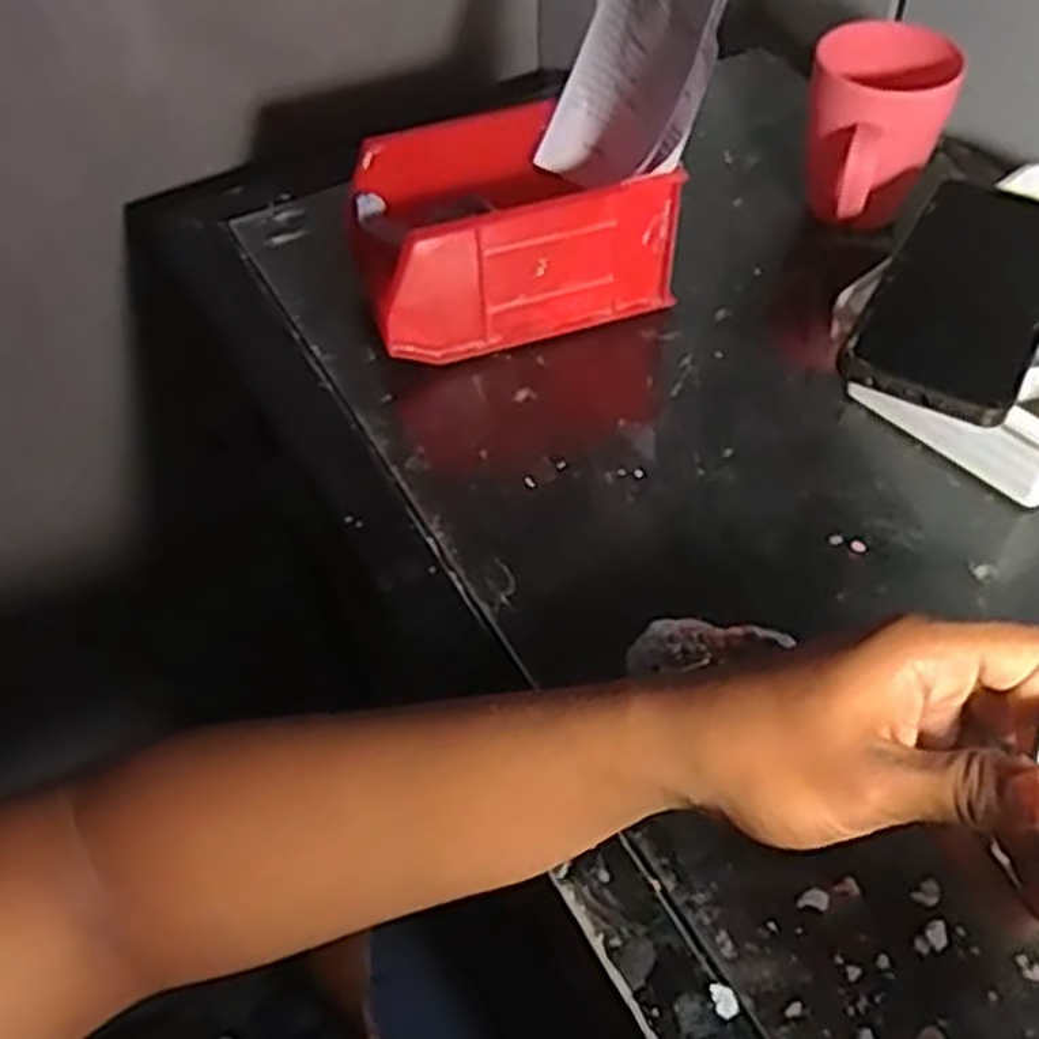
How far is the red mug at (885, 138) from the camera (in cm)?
62.4
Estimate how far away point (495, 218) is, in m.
0.550
